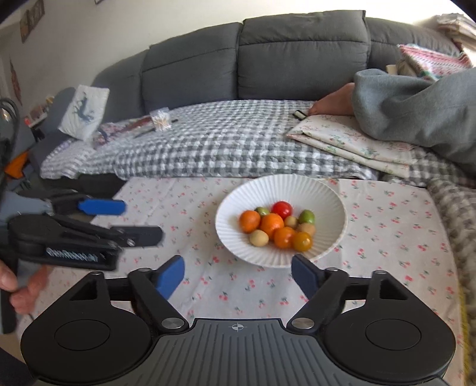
Query: Of the white ribbed plate and the cherry-print cloth at 395,232, which lies nearer to the camera? Answer in JSON.
Result: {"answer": "cherry-print cloth"}
Query: How much is the width of the orange tomato at 283,235 (cm)? Answer in JSON.
Result: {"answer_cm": 2.9}
Query: The cherry-print cloth at 395,232 is how far from the orange tomato at 283,235 (cm)? Answer in JSON.
Result: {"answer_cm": 20.5}
